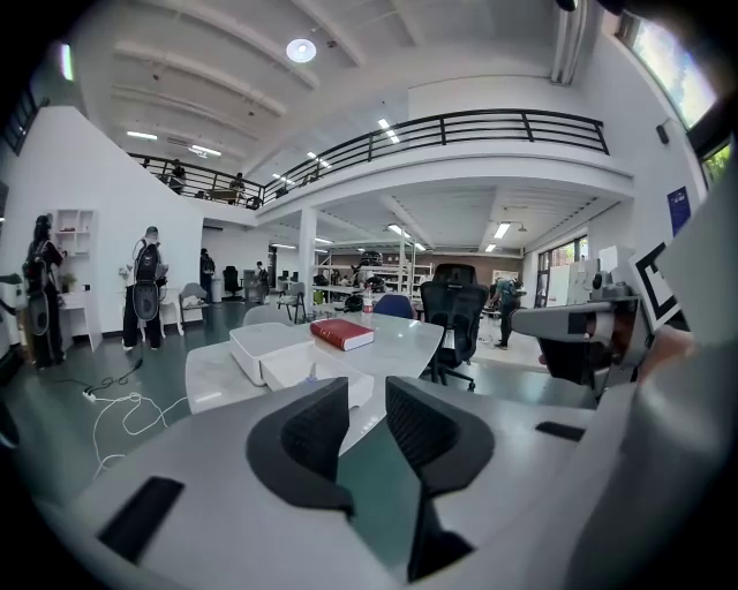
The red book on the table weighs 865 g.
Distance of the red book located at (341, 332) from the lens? About 0.72m.
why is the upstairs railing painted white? It's not white, the railing is black.
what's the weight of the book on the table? 865 g
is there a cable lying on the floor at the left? Yes, a white one.
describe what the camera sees A fisheye view past two black gripper fingers of a bright two-level workspace, with a white table holding a book and open white containers, office chairs, and several people in the background.
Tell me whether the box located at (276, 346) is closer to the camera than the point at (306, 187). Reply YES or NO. YES.
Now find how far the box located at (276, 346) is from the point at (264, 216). Looks like 4.96m.
